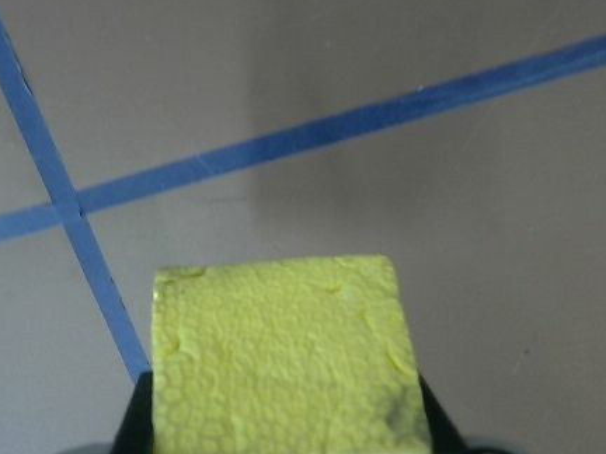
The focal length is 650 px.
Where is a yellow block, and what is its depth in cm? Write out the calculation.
Location: (288, 393)
Edges: (155, 377), (417, 377)
Apparent span = 417 - 155 = 262 px
Actual span ~ 5.2 cm
Distance from the camera = focal length * actual span / apparent span = 650 * 5.2 / 262 = 12.9 cm
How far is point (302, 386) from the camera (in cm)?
12.6
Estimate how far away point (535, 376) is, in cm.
25.5
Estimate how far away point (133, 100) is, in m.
0.228
